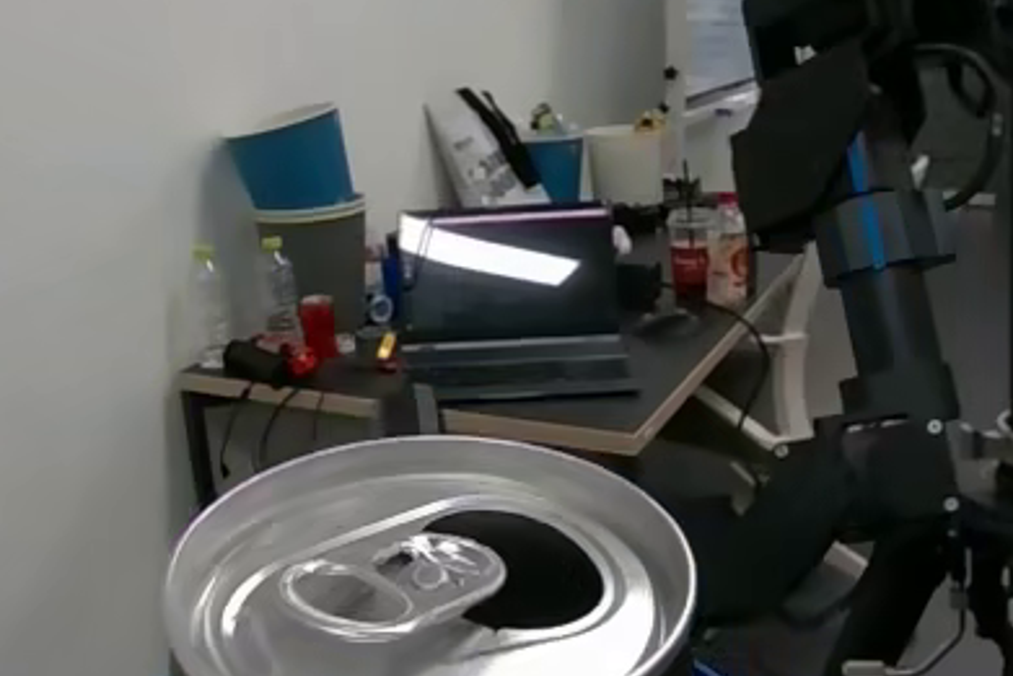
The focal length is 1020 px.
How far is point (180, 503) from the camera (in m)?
1.737
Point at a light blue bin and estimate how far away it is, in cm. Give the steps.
Position in the image: (294, 159)
Edges: (239, 171), (346, 151)
Apparent size = sqrt((346 - 239)^2 + (171 - 151)^2) = 109 px
Real size: about 18.6 cm
Distance = focal length * real size / apparent size = 1020 * 18.6 / 109 = 174.1 cm
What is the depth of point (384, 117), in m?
2.153
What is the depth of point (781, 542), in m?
0.358
